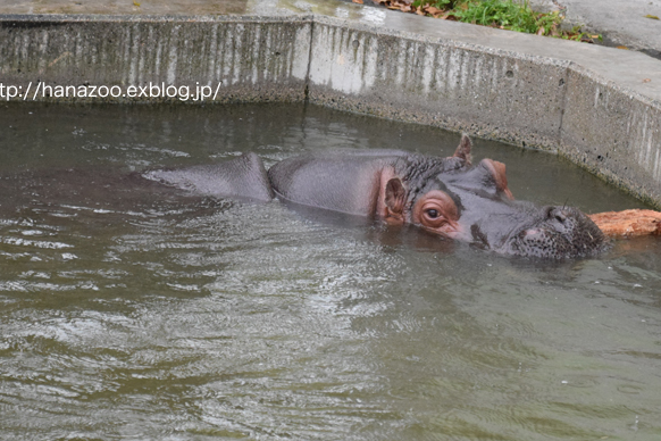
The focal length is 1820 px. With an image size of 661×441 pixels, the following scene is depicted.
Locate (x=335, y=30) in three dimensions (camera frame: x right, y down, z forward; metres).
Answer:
(0.05, -1.75, 16.70)

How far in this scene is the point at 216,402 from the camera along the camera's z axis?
6.99m

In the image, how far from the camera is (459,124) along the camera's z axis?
1621 centimetres

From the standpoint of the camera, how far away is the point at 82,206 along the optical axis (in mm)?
11258

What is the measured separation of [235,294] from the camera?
9107 mm

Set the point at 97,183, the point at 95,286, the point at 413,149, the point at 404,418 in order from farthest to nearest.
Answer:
the point at 413,149 → the point at 97,183 → the point at 95,286 → the point at 404,418

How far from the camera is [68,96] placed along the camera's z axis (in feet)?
51.5

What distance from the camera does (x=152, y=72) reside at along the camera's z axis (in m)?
16.0

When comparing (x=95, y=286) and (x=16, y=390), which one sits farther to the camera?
(x=95, y=286)

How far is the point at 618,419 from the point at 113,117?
8812mm

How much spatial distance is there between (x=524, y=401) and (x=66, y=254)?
11.2 feet

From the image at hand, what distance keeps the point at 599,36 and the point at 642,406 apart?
1211 centimetres

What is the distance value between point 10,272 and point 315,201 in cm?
282

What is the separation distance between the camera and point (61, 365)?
739 centimetres

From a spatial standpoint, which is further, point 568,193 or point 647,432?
point 568,193

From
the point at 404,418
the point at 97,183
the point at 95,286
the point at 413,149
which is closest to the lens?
the point at 404,418

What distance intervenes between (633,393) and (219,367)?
1.73 metres

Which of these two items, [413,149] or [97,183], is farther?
[413,149]

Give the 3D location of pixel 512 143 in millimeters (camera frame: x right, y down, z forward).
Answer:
(1595, -671, 15907)

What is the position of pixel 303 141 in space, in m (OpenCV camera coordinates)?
(-0.22, -0.65, 14.89)

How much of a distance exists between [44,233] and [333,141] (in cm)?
498

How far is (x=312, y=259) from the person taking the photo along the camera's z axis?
33.3 ft

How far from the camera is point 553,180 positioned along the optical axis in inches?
561
